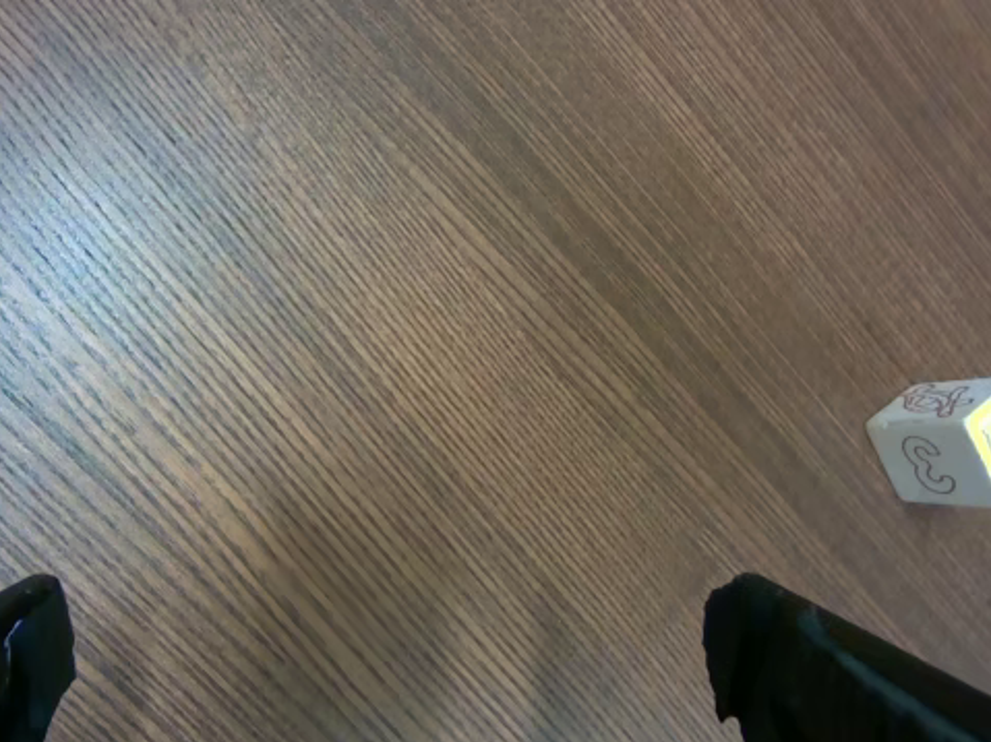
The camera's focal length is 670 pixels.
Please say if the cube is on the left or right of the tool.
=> right
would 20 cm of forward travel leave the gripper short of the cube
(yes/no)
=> no
